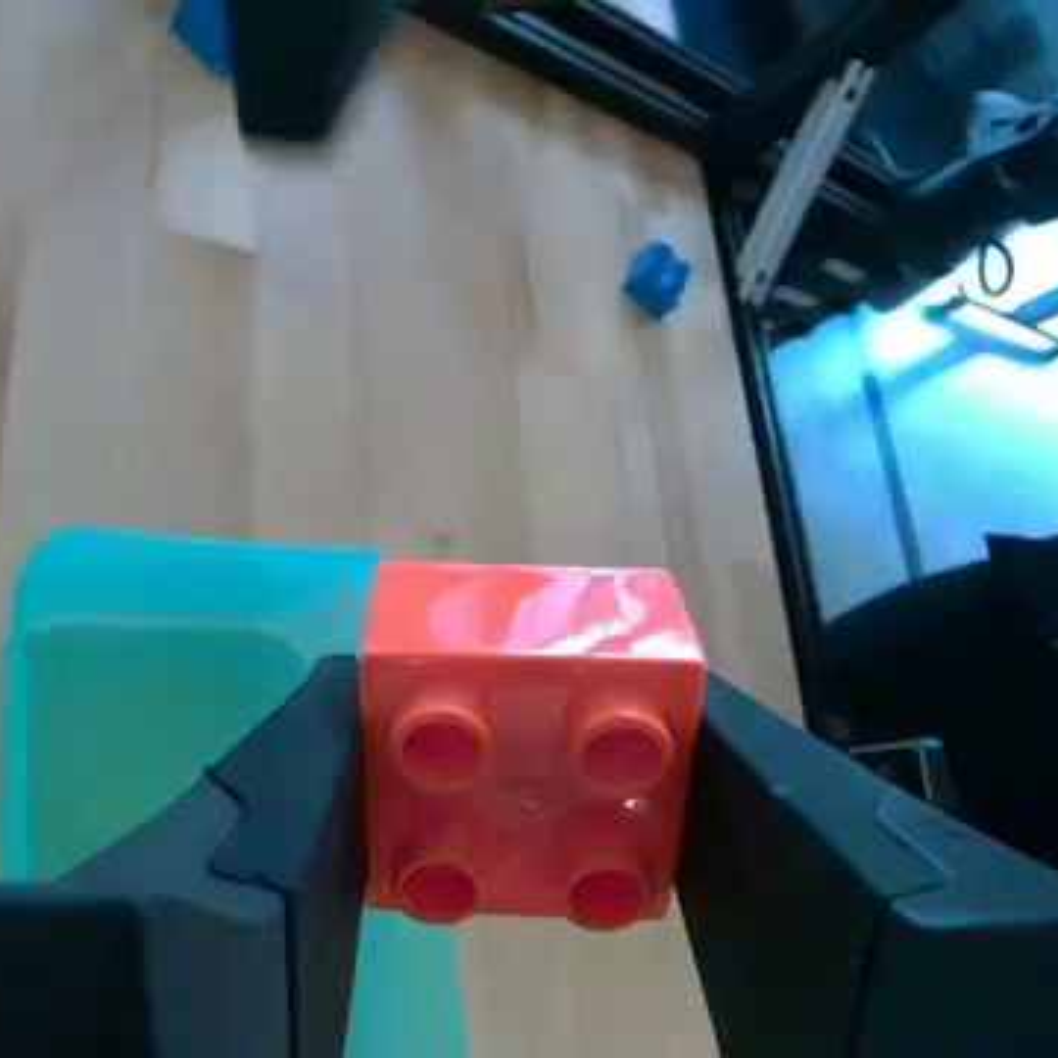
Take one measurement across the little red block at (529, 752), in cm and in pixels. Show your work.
True span ≈ 3.6 cm
Endpoints: (524, 913), (536, 569)
Span in the image = sqrt((536 - 524)^2 + (913 - 569)^2) = 344 px
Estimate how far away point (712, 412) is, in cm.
60.2
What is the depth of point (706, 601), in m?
0.54
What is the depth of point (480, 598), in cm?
9.8
